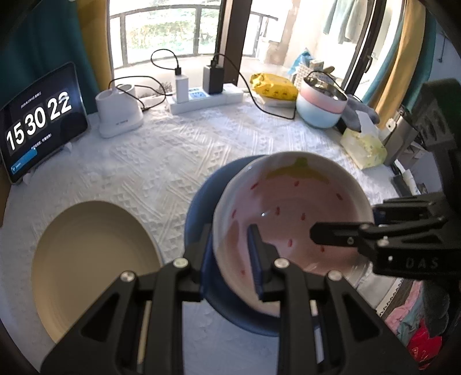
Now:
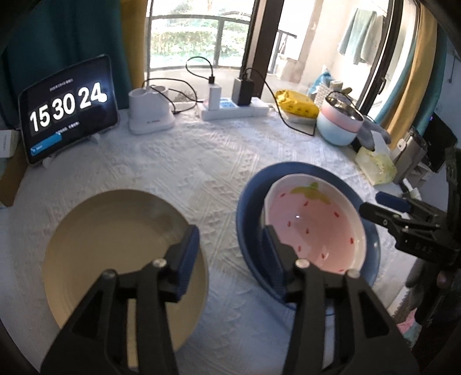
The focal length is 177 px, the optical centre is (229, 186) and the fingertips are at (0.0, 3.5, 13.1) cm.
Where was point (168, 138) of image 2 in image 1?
[136, 138]
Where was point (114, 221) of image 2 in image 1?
[87, 232]
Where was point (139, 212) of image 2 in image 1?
[108, 222]
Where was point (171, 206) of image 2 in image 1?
[131, 214]
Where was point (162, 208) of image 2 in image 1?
[126, 218]
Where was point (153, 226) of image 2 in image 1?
[120, 235]
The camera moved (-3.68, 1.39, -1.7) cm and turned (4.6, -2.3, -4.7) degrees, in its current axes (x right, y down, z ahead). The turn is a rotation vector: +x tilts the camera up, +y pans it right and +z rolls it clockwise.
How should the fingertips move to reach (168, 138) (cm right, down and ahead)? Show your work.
Match in image 1: (136, 138)
Lens distortion: too large to triangulate
Depth ~ 32.4 cm
Right of the camera ~ -11.8 cm
Down from the camera ~ -9.5 cm
Offset = (right, down, depth) - fingertips = (-11.8, -9.5, 32.4) - (0.0, 3.5, 13.1) = (-11.8, -13.0, 19.3) cm
If I closed now, would that point be between the fingertips? no
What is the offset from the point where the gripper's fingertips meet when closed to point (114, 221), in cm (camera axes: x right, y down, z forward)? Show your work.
Match in image 1: (87, 232)
Lens distortion: too large to triangulate
Depth ~ 18.1 cm
Right of the camera ~ -14.0 cm
Down from the camera ~ 4.3 cm
Offset = (right, down, depth) - fingertips = (-14.0, 4.3, 18.1) - (0.0, 3.5, 13.1) = (-14.0, 0.8, 5.0) cm
If I closed now, would that point be between the fingertips? no
